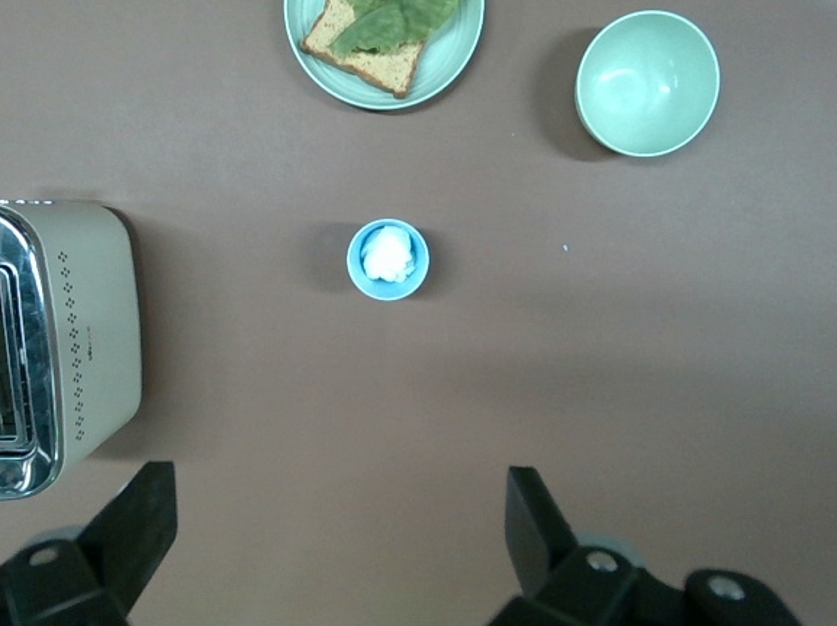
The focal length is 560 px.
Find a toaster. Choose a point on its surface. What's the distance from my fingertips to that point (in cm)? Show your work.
Where the fingertips would meet: at (342, 496), depth ≈ 16.4 cm
Toaster: at (29, 278), depth ≈ 44.2 cm
Forward = object depth - fingertip depth = 44.2 - 16.4 = 27.8 cm
Right of the fingertips ≈ -26.5 cm
Down from the fingertips ≈ -6.7 cm
Straight-line distance = √(forward² + right² + down²) = √(27.8² + (-26.5)² + (-6.7)²) = 39.0 cm
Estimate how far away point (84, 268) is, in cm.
50.3
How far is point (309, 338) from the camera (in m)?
0.63
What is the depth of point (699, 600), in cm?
9.3
